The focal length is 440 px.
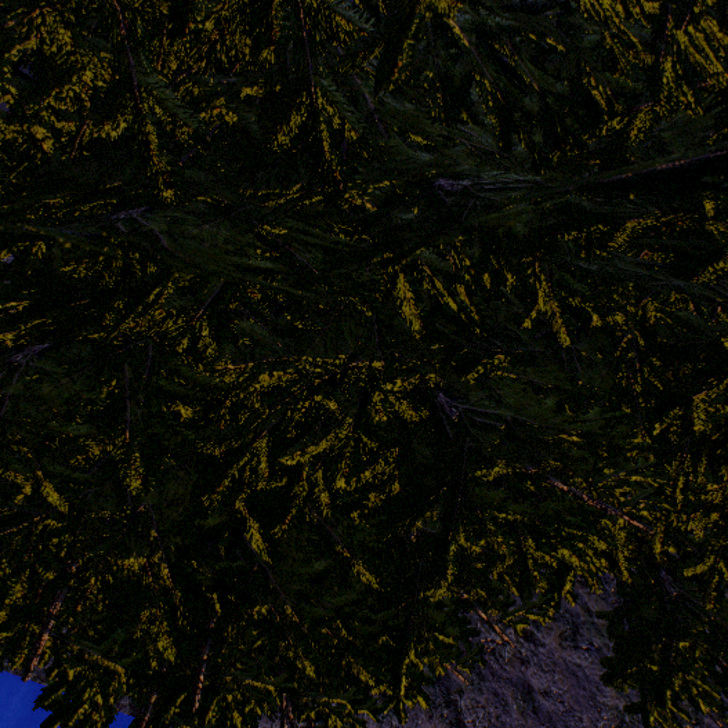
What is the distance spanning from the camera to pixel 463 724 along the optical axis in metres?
3.57

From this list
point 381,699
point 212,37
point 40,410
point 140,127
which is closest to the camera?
point 140,127

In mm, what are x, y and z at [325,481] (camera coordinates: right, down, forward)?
(-157, 462, 1789)

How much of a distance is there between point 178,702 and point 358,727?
26.8 inches

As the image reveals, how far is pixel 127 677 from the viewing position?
46.7 inches

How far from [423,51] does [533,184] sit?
3.46ft

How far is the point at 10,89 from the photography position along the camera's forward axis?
1.43m

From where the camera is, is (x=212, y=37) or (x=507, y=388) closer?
(x=212, y=37)

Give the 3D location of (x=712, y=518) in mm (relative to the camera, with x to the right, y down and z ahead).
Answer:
(2513, 1106, 3316)

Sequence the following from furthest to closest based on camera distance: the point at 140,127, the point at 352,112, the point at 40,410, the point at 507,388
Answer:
the point at 507,388, the point at 352,112, the point at 40,410, the point at 140,127

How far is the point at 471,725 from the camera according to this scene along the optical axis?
11.7 ft

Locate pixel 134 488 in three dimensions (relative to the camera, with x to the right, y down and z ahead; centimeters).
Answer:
(-62, 33, 120)

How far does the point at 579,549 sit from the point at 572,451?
0.32 metres

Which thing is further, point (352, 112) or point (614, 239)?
point (614, 239)

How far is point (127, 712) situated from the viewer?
128 inches

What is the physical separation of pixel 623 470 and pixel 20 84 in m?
2.25

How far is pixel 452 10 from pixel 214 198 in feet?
2.25

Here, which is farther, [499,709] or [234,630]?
[499,709]

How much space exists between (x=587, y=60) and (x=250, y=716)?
10.2 feet

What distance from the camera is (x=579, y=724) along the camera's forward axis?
3709 mm

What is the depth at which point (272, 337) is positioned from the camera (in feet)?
5.48

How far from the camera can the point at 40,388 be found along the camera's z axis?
128 cm

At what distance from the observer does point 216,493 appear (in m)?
1.52
